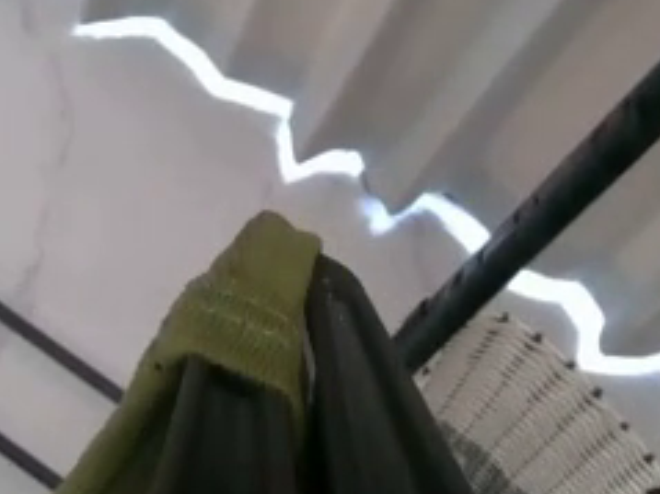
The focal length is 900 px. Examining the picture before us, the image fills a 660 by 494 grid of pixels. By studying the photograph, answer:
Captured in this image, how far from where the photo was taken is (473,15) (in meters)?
1.243

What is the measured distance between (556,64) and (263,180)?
45.2 cm

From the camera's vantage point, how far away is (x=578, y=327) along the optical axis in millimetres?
1502

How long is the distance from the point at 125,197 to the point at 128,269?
12.4 centimetres

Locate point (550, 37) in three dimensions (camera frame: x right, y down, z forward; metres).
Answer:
(0.276, -0.266, 1.204)

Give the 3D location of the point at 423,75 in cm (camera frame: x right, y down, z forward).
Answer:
(12.9, -24.4, 132.6)

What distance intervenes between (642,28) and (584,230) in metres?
0.334

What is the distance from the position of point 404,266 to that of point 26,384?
63.4 centimetres

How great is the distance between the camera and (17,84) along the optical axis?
1312 millimetres

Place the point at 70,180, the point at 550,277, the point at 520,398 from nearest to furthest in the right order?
the point at 520,398 < the point at 70,180 < the point at 550,277

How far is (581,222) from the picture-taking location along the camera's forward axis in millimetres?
1396

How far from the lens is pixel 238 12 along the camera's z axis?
1.388 metres

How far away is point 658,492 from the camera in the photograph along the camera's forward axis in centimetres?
76.2

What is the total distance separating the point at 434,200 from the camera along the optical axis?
57.84 inches

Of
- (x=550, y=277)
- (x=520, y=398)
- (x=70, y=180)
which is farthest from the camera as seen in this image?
(x=550, y=277)

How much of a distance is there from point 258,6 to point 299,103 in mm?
167

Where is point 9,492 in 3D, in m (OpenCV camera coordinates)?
(-0.361, 0.277, 0.953)

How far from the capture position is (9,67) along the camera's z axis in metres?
1.322

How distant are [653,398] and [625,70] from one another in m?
0.563

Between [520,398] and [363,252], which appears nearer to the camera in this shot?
[520,398]

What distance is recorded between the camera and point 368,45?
4.223 ft

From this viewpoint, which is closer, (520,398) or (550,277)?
(520,398)
